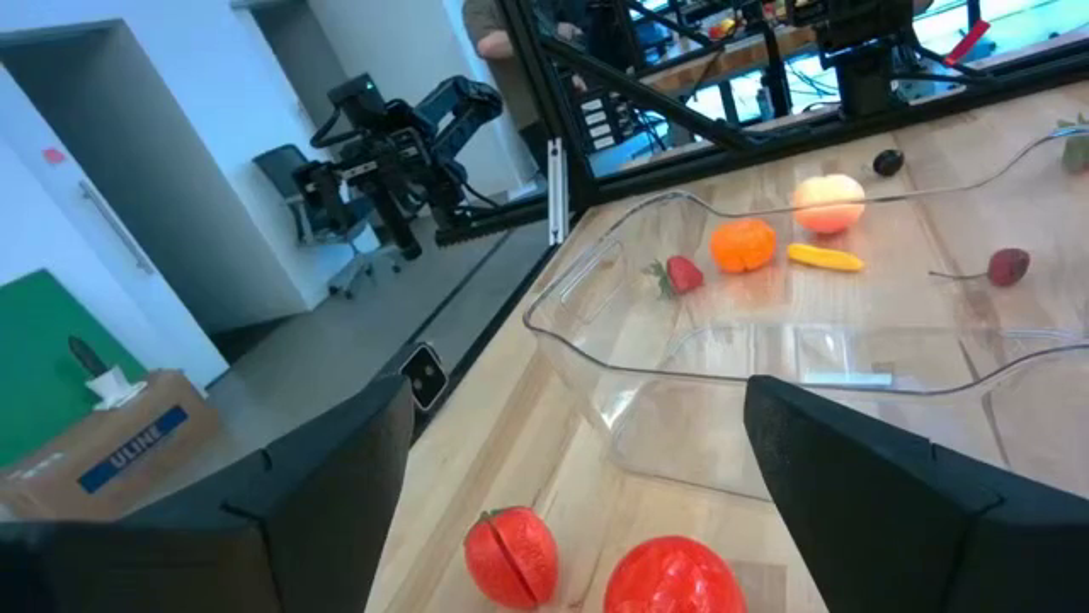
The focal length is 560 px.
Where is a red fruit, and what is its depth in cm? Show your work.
Pixel: (513, 554)
Endpoints: (465, 558), (557, 558)
Size in pixels = 557 - 465 = 92 px
Actual size ~ 4.4 cm
Depth = focal length * actual size / size in pixels = 560 * 4.4 / 92 = 26.8 cm
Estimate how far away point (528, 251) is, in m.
0.829
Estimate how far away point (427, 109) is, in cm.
80.2
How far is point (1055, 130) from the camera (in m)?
0.461
